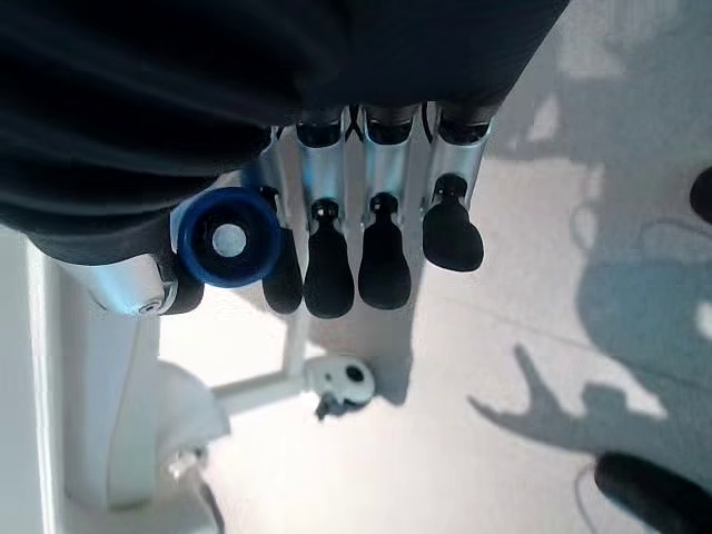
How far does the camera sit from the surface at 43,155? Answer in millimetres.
50
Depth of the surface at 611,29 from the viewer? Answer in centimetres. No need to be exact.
42
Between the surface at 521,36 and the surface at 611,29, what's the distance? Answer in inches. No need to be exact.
21
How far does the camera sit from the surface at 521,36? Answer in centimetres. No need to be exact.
7
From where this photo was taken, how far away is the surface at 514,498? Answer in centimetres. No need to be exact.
54
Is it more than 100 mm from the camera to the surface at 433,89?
No
